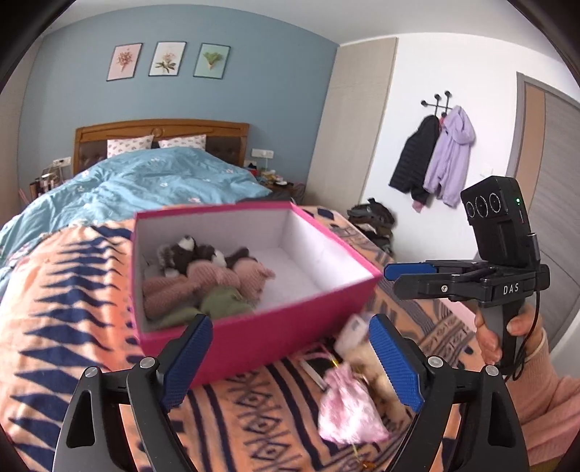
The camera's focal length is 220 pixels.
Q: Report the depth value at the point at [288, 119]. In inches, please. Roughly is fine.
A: The point at [288, 119] sits about 81 in away.
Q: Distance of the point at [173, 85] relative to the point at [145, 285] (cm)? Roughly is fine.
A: Close to 212 cm.
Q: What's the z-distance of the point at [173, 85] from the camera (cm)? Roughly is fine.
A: I'd say 137 cm.
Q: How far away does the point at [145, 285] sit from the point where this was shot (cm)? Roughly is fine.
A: I'd estimate 26 cm.
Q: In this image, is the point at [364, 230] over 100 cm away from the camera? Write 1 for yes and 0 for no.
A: 1
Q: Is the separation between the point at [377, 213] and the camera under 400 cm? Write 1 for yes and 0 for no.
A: 1
